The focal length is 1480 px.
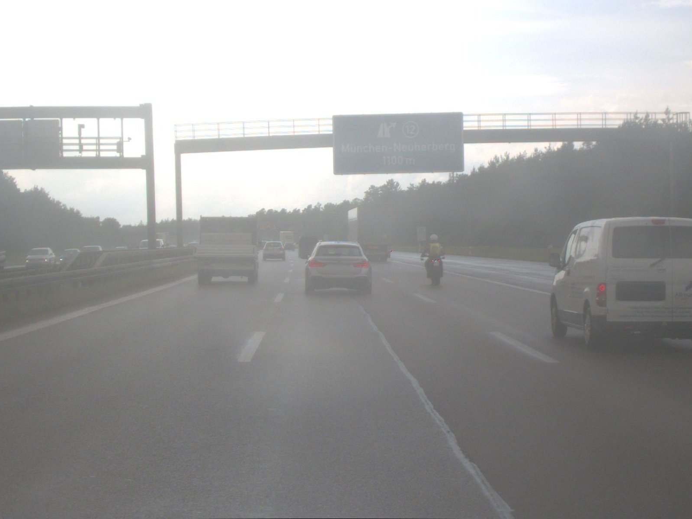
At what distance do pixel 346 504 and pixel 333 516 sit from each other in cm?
66

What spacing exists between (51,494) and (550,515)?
2.91 metres

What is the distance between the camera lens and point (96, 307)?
31922mm

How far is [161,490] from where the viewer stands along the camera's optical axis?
8.85 meters

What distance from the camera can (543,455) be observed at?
10463 mm

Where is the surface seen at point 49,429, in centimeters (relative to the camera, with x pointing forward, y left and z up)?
(1145, 230, -131)

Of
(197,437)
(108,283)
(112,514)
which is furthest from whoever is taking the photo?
(108,283)

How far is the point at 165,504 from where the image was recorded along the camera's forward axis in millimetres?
8422

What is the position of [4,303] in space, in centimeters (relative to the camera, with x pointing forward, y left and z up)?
(2935, 680, -87)

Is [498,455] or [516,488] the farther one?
[498,455]

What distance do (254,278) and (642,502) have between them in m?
40.7

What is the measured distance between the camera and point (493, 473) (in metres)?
9.62

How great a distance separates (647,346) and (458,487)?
10132mm

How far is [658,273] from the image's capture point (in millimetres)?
18660

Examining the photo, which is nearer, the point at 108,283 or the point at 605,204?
the point at 605,204

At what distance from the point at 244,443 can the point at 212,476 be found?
1277 mm

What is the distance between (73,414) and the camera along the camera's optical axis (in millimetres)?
12504

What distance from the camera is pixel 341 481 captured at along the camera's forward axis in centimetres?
912

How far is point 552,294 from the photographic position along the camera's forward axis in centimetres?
1880

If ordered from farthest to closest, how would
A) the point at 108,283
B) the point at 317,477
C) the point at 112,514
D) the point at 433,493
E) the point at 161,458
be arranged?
the point at 108,283 > the point at 161,458 > the point at 317,477 > the point at 433,493 > the point at 112,514

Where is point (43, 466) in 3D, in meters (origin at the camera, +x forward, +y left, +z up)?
(9.71, 1.99, -1.35)

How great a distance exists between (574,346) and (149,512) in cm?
1138

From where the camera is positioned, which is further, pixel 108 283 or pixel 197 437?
pixel 108 283
